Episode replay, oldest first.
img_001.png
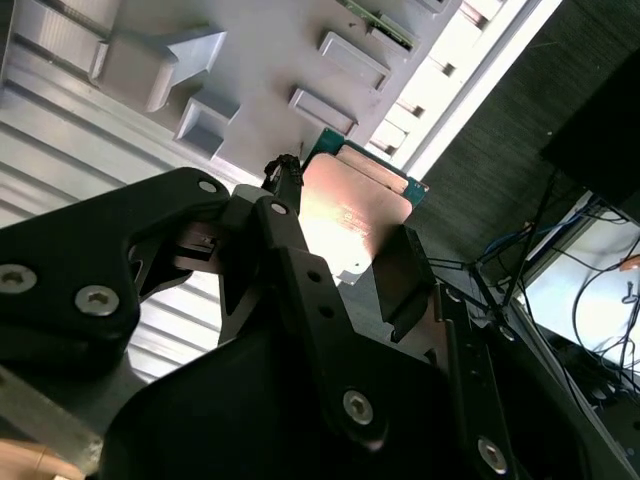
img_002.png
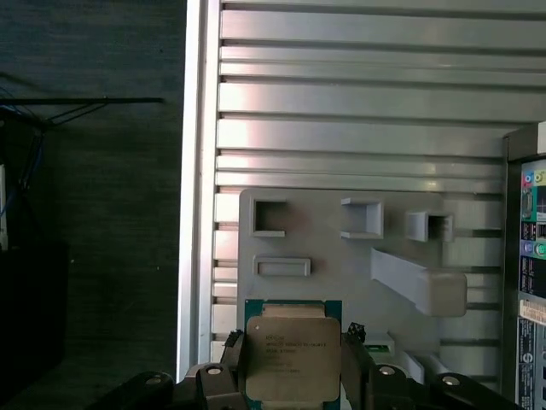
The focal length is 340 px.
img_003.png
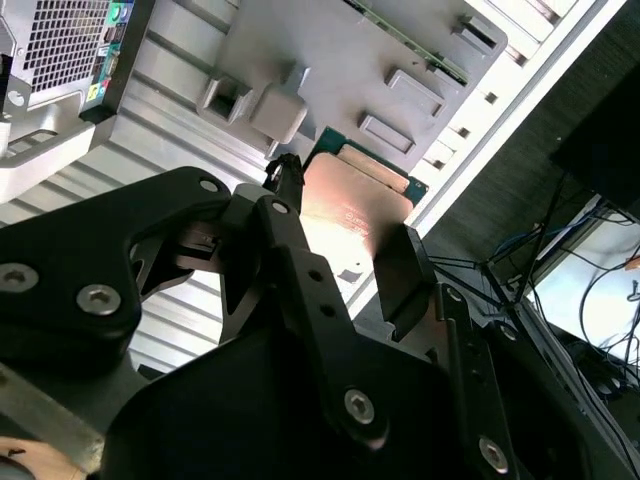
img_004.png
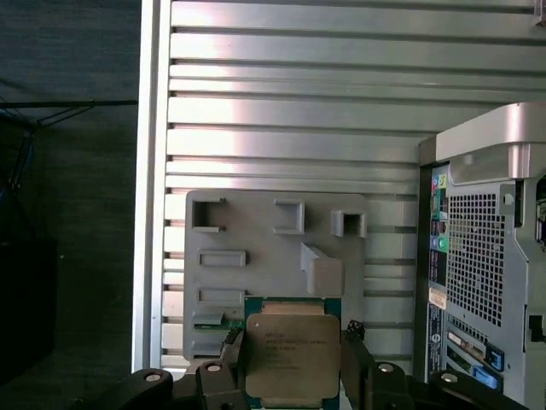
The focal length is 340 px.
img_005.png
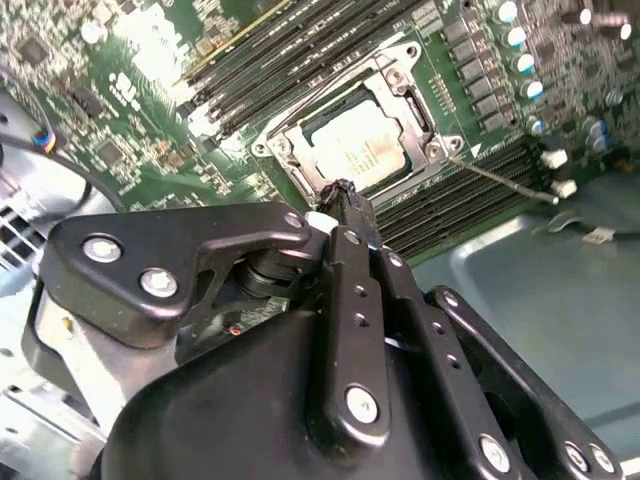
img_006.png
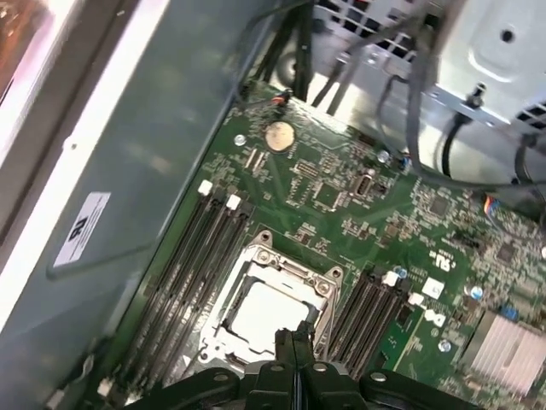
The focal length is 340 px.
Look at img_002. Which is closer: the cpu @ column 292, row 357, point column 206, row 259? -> The cpu @ column 292, row 357
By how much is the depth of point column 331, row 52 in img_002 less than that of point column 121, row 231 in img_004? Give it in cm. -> 88.6 cm
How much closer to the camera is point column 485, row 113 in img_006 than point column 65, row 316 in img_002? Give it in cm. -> 103.2 cm
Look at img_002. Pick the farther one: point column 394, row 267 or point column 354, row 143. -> Point column 354, row 143
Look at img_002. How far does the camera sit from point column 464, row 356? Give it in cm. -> 36.4 cm
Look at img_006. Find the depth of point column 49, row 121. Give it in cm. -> 8.4 cm
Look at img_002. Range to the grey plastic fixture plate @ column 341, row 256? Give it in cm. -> 35.7 cm
